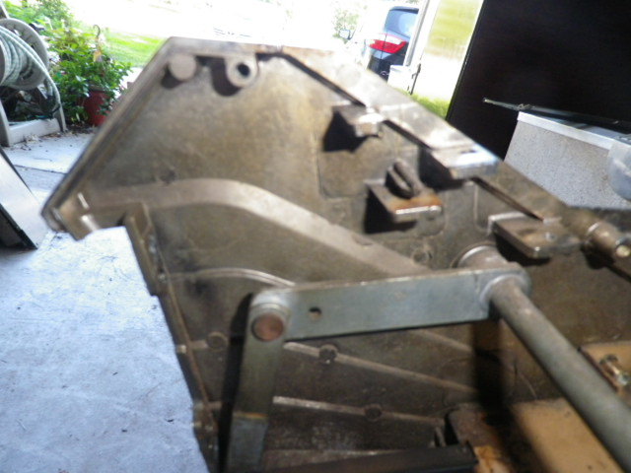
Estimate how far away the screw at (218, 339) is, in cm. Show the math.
Edge pixels: (206, 341), (227, 341)
Physical span: about 2.2 cm
Apparent span = 227 - 206 = 21 px
Focal length: about 460 px
Depth = focal length * physical span / apparent span = 460 * 2.2 / 21 = 48.2 cm
